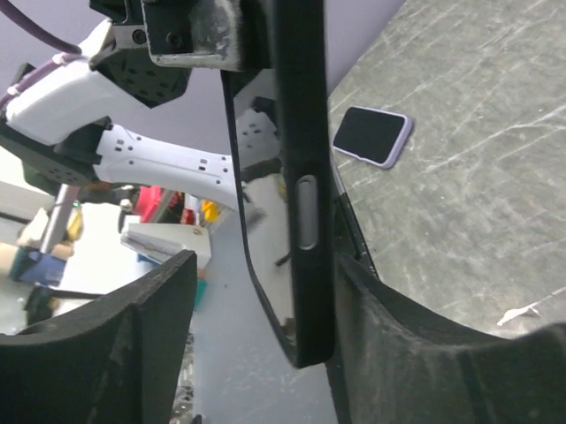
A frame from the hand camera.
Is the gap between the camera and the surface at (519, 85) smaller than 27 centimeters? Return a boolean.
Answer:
False
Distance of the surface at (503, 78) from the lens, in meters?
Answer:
About 0.421 meters
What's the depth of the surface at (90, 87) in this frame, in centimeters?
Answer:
About 32.6 centimeters
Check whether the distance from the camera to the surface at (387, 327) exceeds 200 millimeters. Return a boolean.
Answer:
False
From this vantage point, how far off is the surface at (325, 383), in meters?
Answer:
About 0.485 meters
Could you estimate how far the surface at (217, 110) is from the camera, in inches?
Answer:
About 29.6 inches
